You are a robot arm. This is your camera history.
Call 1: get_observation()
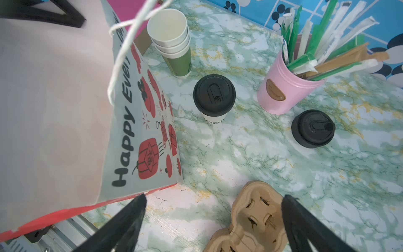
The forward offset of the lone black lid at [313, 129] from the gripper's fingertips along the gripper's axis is 24 cm.
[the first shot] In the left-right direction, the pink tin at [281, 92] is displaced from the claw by 15 cm to the right.
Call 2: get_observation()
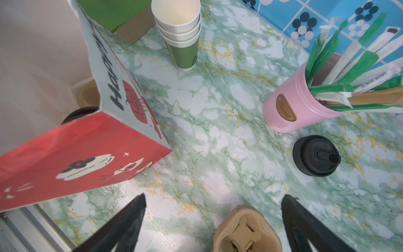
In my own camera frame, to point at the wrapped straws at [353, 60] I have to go up.
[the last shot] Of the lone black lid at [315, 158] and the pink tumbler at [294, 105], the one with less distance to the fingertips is the pink tumbler.
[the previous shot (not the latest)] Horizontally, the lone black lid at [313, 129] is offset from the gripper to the right.
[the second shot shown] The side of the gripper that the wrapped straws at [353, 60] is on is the right.
